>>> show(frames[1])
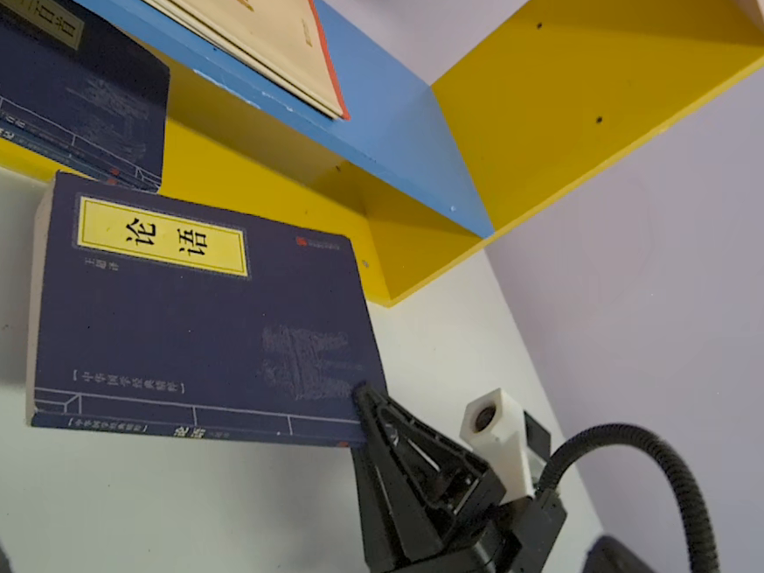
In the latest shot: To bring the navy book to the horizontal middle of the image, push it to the right.
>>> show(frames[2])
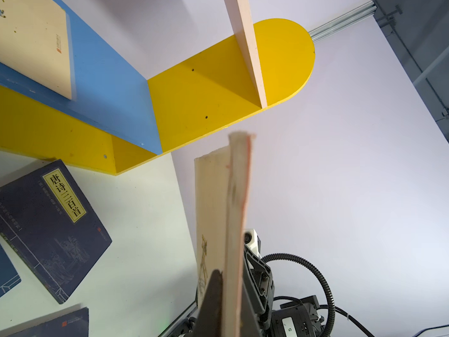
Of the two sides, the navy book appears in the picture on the left.
